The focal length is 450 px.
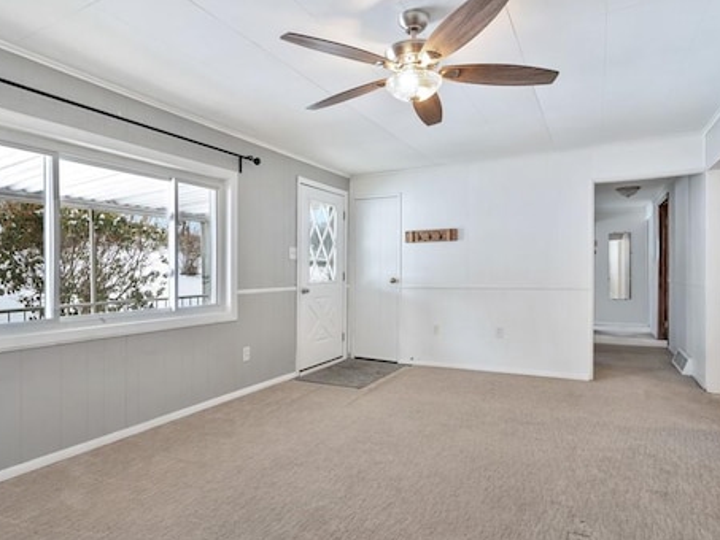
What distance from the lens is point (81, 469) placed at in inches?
101

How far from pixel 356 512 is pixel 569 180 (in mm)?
4027

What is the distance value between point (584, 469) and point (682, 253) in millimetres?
4005

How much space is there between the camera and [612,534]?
194 centimetres

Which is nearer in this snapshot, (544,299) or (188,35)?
(188,35)

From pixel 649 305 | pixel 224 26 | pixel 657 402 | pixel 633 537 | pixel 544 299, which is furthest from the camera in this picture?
pixel 649 305

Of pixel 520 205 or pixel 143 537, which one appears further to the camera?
pixel 520 205

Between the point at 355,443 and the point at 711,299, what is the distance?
3.61m

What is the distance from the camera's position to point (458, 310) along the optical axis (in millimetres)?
5287

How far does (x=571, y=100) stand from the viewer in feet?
11.0

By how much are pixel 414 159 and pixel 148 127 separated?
9.27ft

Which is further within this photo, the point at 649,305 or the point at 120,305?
the point at 649,305

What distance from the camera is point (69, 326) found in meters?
2.83

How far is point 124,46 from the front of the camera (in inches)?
98.8

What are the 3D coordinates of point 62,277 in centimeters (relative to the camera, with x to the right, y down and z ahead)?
(-189, 5, 286)

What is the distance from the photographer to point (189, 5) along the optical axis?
6.96 ft

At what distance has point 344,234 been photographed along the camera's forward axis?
580cm

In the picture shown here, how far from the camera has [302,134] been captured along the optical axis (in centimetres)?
411

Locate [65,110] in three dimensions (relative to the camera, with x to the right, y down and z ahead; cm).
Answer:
(-180, -97, 276)

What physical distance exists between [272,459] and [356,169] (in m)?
3.74

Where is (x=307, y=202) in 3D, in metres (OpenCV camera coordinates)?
(-0.59, -0.75, 5.06)

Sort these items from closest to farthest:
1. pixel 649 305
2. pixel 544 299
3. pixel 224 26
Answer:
pixel 224 26, pixel 544 299, pixel 649 305

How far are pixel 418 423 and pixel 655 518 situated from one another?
1.60m
